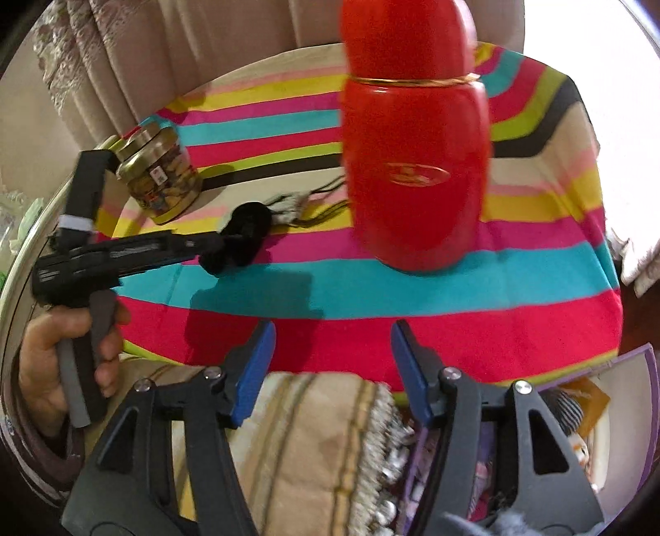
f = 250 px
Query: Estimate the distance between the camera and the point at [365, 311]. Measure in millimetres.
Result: 215
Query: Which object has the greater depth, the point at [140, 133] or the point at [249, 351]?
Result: point at [140, 133]
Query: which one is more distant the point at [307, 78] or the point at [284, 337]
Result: point at [307, 78]
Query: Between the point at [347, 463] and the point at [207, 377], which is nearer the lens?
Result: point at [207, 377]
